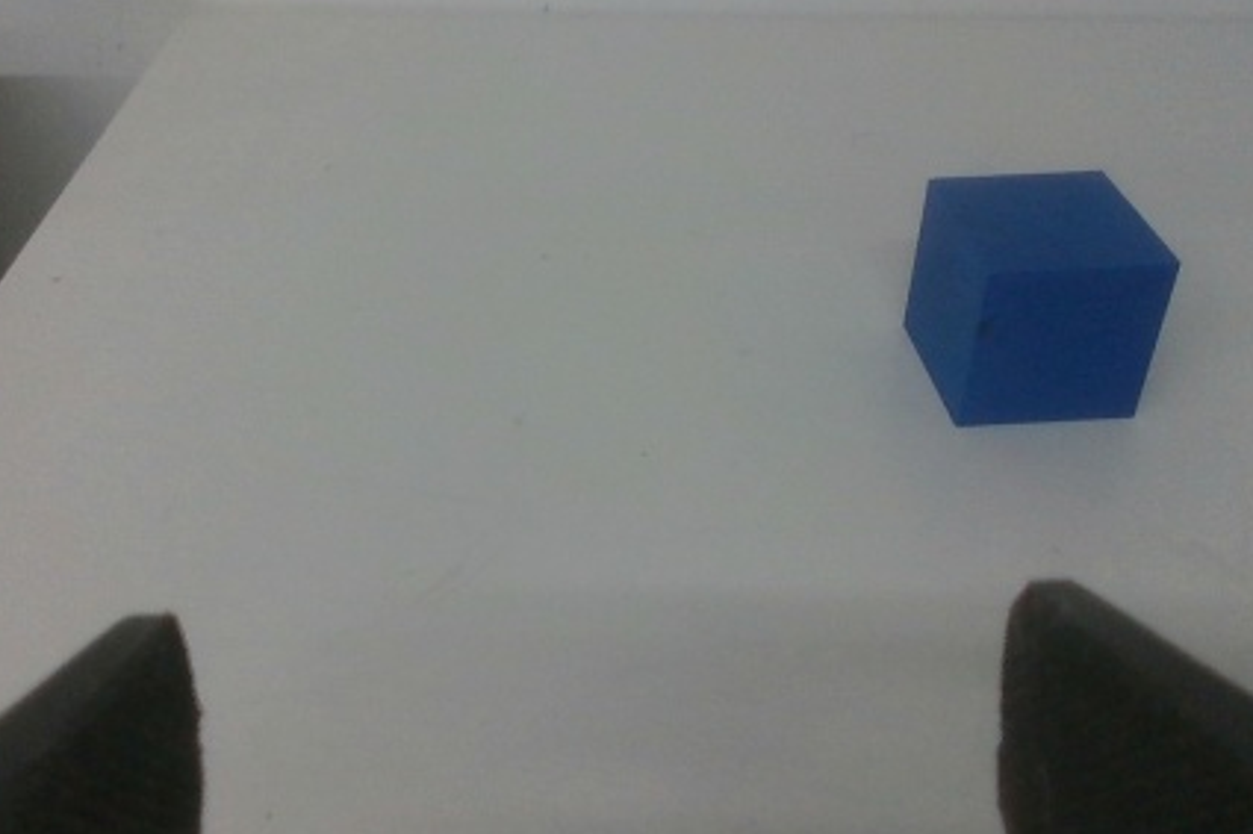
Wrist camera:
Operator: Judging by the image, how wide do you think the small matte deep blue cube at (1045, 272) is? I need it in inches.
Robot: 2.9
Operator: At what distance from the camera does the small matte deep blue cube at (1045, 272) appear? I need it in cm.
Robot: 33.6
